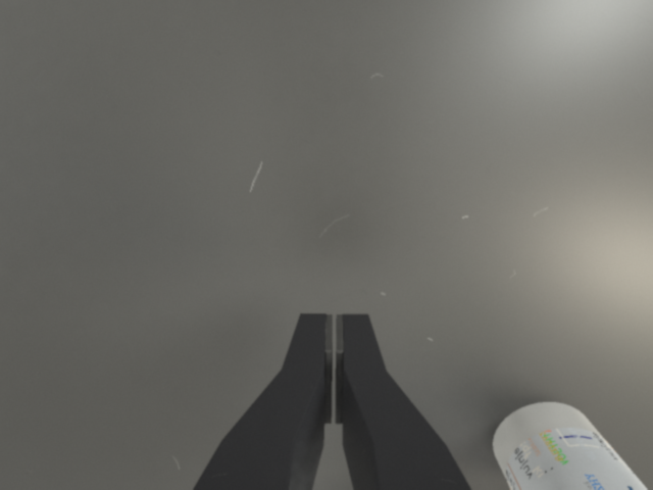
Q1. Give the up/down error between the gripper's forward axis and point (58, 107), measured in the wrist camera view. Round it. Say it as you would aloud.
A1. Six centimetres up.

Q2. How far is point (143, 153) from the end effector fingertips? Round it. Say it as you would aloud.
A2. Ten centimetres.

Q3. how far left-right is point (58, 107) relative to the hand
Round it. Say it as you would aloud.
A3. Ten centimetres to the left.

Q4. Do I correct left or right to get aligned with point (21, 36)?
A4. Left.

